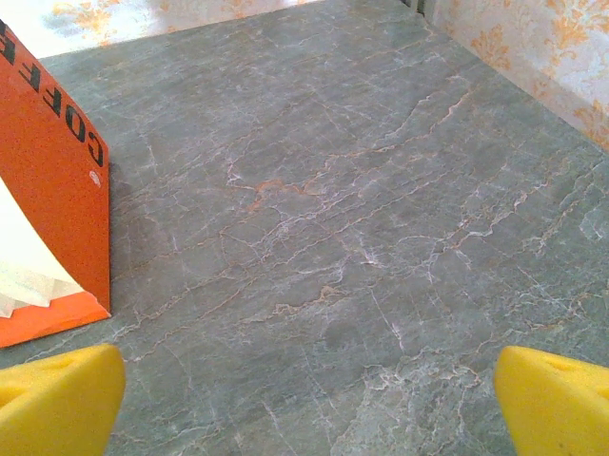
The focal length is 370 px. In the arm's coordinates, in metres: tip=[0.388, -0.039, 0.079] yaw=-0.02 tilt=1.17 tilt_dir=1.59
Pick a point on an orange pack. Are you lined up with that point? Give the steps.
Orange pack: pixel (53, 154)
Going straight down, the gripper lands at: (325, 426)
Gap right in the image ≈ -0.124 m
Gap up in the image ≈ 0.107 m
Image right, in the arm's axes = (cos(yaw), sin(yaw)) = (cos(-0.02), sin(-0.02)) = (1.000, -0.020)
Image up, in the arm's axes = (-sin(yaw), cos(yaw)) = (0.020, 1.000)
Move = gap right × image right + gap up × image up = -0.124 × (1.000, -0.020) + 0.107 × (0.020, 1.000) = (-0.122, 0.109) m
Target = tip + move = (0.388, -0.039) + (-0.122, 0.109) = (0.266, 0.070) m
Length of the move = √((-0.122)² + 0.109²) = 0.164 m
Lined up (within 0.02 m)? 0.164 ≥ 0.02, so no
